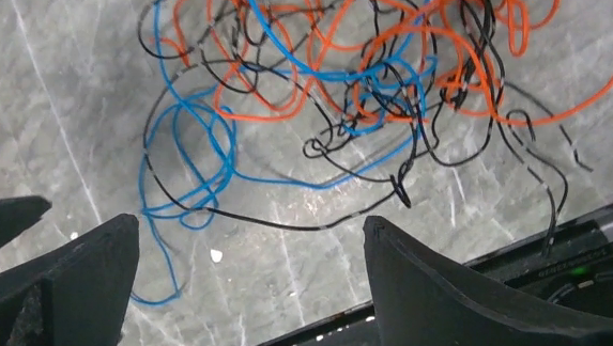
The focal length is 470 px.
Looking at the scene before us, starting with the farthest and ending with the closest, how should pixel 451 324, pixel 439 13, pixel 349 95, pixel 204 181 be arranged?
pixel 204 181 → pixel 349 95 → pixel 439 13 → pixel 451 324

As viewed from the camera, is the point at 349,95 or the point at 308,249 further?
the point at 308,249

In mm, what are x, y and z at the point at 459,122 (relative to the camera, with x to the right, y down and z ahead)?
(77, -26, 243)

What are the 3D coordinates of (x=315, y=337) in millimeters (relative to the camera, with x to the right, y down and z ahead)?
(5, 110, 313)

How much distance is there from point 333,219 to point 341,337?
0.087 metres

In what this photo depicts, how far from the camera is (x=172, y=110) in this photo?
26.6 centimetres

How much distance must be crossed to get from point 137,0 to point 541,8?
0.201 metres

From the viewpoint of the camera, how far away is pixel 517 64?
22.8 cm

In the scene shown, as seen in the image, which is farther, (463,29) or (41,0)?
(41,0)

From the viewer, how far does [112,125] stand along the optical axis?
0.277 meters

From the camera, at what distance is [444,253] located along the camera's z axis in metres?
0.274

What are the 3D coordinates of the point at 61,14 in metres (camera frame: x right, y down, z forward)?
(-0.141, -0.092, 0.254)

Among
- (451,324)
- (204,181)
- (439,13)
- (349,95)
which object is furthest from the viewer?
(204,181)

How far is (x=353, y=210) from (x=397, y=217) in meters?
0.025

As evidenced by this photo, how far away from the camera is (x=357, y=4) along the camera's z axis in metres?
0.228

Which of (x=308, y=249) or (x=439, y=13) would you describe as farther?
(x=308, y=249)

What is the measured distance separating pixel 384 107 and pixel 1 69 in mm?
236

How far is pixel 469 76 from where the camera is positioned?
233mm

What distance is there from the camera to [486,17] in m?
0.221

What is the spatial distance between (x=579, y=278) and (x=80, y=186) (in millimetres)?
297

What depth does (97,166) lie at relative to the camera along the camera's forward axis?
0.951 ft

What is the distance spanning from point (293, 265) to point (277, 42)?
0.138 m

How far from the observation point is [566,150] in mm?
240
